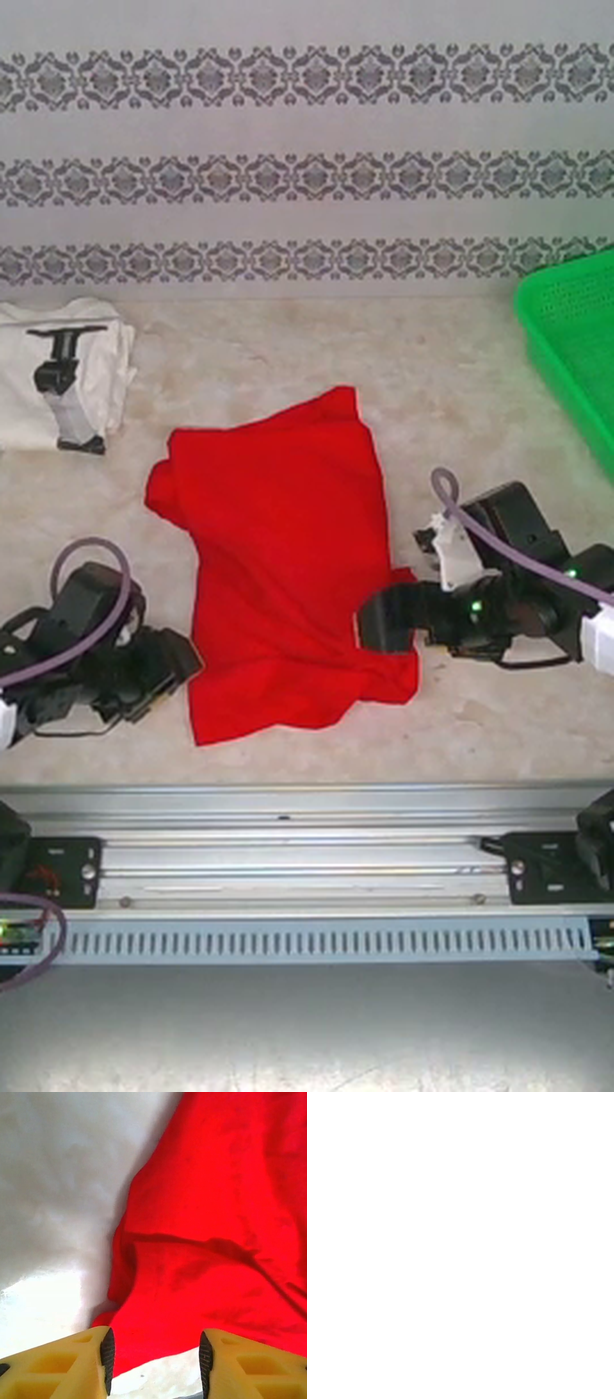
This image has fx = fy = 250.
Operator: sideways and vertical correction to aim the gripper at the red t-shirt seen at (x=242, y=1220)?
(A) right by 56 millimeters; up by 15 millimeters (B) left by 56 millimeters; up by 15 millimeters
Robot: (A) right by 56 millimeters; up by 15 millimeters
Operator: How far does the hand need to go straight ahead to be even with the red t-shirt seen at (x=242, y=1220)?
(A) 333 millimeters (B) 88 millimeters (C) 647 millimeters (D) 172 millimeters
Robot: (B) 88 millimeters
